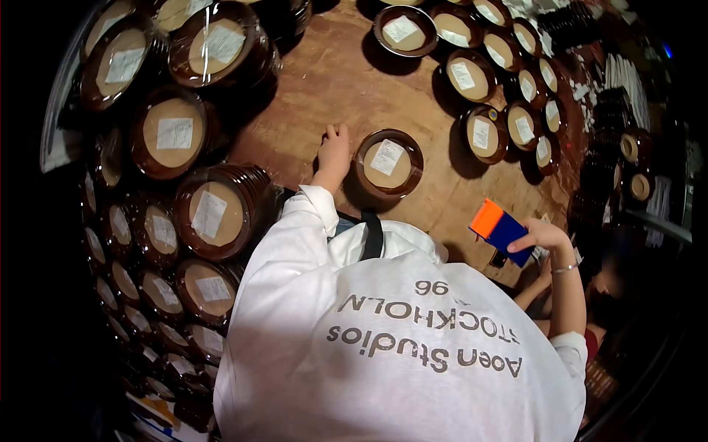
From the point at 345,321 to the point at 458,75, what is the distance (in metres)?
0.56

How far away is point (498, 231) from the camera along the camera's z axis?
32.8 centimetres

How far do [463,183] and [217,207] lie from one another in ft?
1.87

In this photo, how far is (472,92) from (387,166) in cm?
29.1

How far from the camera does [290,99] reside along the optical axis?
0.44 metres

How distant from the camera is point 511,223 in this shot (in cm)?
32.4

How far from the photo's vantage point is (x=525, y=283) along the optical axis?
749 millimetres

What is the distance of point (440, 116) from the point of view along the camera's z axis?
1.649 feet

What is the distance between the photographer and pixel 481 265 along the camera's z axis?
2.182ft

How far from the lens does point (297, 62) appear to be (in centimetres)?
40.7

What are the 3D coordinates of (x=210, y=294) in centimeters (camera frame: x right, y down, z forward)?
(-30.1, 13.9, 35.0)

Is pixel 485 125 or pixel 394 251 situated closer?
pixel 394 251

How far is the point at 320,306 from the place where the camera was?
0.27 metres

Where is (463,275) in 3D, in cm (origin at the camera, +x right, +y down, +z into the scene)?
(15.2, 8.1, 32.1)

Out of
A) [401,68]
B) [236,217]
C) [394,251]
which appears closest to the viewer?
[236,217]

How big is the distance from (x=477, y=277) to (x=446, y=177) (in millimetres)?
307

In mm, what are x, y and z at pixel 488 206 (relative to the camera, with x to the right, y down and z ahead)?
(199, -27, 328)

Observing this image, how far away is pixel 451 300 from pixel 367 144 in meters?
0.32

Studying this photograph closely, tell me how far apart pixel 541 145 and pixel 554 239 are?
1.471 feet

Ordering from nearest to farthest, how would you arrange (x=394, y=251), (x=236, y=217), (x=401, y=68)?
(x=236, y=217)
(x=394, y=251)
(x=401, y=68)

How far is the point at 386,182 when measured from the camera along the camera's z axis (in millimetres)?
475
